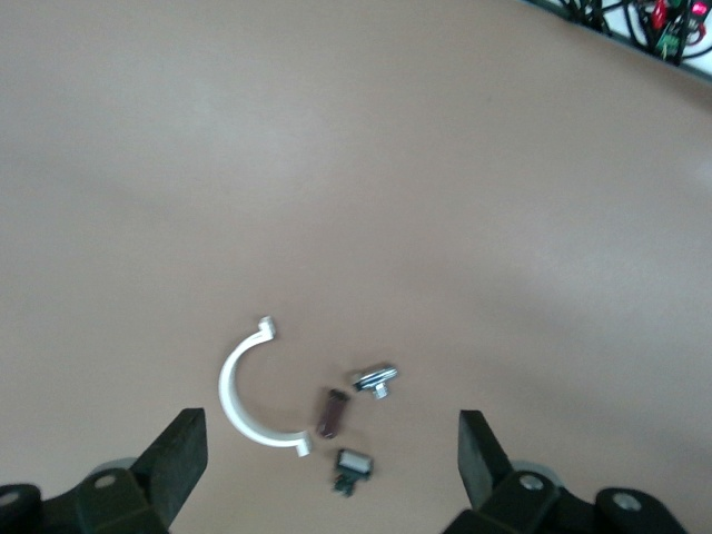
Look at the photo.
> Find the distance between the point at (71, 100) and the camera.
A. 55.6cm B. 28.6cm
A.
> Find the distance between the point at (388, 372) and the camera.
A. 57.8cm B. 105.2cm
A.
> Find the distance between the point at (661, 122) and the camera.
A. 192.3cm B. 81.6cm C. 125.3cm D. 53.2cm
D.
